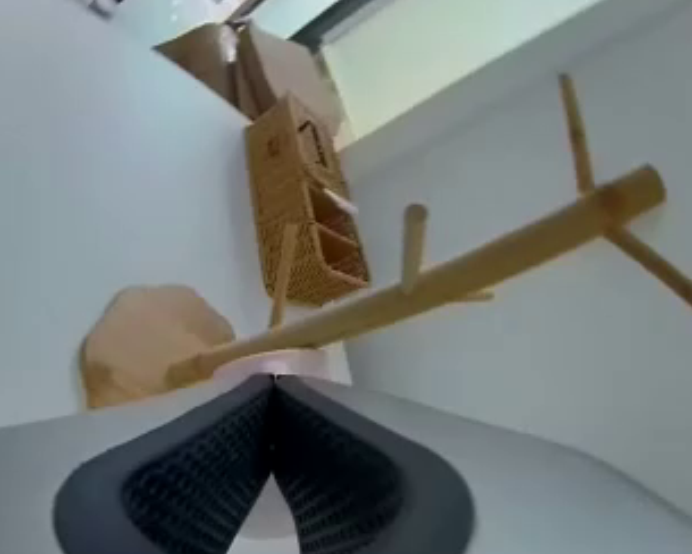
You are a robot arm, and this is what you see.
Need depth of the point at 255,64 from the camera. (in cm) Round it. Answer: 59 cm.
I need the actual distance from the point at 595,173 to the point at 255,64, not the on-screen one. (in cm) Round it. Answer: 67 cm.
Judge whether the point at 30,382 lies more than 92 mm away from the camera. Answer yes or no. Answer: Yes.
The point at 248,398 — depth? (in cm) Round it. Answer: 10 cm.
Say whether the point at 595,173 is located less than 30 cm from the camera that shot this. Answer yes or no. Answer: No.
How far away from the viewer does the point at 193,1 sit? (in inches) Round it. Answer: 75 in.
